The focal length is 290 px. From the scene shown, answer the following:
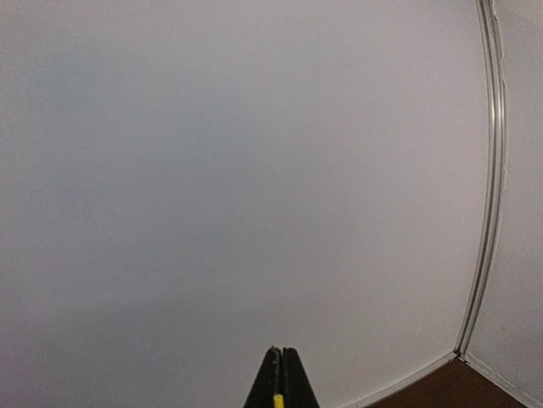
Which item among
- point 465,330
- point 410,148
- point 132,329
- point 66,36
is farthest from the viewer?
point 465,330

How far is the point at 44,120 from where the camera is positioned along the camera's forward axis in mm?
257

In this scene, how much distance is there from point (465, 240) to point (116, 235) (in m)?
0.670

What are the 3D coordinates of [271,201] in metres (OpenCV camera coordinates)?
(-0.010, -0.015, 0.380)

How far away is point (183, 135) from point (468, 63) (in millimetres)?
586

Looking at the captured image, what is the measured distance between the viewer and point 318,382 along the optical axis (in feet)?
1.593

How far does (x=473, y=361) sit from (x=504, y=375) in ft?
0.341

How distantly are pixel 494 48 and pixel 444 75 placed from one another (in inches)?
8.30

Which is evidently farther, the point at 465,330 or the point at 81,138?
the point at 465,330

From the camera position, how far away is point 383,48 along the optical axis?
38.8cm

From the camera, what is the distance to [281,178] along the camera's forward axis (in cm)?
37.7

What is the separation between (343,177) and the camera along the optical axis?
410 millimetres

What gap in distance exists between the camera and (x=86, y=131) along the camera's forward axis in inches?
11.08

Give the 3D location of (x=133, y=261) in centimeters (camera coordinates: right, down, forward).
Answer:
(-18.7, 6.3, 33.3)

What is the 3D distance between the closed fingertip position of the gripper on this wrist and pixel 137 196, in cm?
29.5

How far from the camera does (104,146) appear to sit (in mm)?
294

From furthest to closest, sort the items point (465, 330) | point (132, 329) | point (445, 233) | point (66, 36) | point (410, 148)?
point (465, 330), point (445, 233), point (410, 148), point (132, 329), point (66, 36)

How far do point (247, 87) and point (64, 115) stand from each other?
0.773ft

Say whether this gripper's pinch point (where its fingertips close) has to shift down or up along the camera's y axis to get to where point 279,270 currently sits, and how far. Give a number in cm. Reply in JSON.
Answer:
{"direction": "down", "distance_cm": 3.0}

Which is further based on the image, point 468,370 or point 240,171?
point 468,370

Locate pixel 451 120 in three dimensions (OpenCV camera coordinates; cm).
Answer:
(33.8, -18.0, 46.9)

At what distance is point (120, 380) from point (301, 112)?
49.0cm

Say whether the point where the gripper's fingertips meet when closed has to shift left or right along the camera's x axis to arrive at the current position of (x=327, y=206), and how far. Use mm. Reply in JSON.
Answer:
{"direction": "right", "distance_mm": 69}

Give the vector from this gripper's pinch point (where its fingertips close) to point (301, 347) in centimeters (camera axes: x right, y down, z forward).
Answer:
(3.8, 17.6, 35.7)

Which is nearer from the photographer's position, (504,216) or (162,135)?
(162,135)

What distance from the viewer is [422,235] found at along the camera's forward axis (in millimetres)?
494

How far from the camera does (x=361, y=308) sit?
477 mm
